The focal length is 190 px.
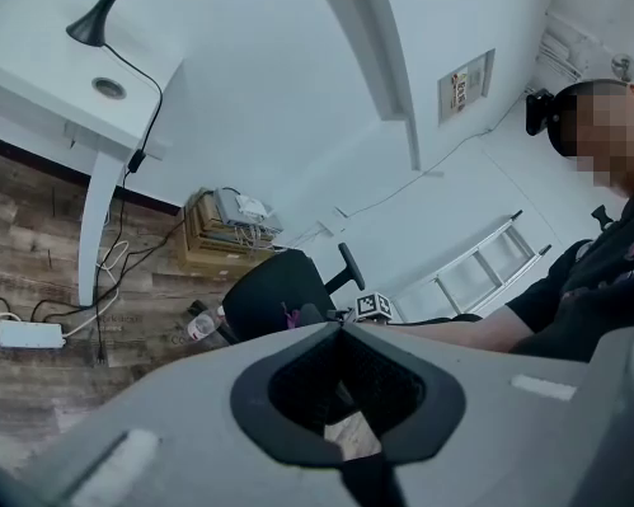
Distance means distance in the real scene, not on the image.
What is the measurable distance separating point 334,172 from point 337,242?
69.4cm

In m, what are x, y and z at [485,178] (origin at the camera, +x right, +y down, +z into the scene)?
(1.460, -0.620, 1.219)

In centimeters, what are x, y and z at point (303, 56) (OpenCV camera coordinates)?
(-8.0, -78.5, 54.4)

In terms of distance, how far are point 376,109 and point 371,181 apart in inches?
24.48

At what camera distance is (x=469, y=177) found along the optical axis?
50.66 inches

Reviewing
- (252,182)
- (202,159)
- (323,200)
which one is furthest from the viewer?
(323,200)

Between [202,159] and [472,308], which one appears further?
[472,308]

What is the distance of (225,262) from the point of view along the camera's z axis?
1.053m

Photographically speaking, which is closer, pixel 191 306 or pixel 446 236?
pixel 191 306

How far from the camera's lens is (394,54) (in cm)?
54.1

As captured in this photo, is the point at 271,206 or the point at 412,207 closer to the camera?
the point at 271,206

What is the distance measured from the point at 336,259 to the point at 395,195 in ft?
2.621

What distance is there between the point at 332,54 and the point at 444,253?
1.529 metres

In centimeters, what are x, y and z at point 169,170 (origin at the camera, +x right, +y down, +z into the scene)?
(-72.2, -37.3, 76.7)

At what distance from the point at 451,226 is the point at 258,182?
4.911 feet

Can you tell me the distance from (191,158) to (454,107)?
1.648 metres

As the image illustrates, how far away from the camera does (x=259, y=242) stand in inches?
44.44

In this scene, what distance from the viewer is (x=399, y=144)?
47.52 inches

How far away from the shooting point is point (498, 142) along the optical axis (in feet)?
3.755

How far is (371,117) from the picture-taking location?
0.938 metres

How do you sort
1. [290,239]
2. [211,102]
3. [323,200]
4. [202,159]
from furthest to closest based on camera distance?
[290,239] → [323,200] → [202,159] → [211,102]

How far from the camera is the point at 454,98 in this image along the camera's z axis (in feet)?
2.705

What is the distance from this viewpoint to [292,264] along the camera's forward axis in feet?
2.596
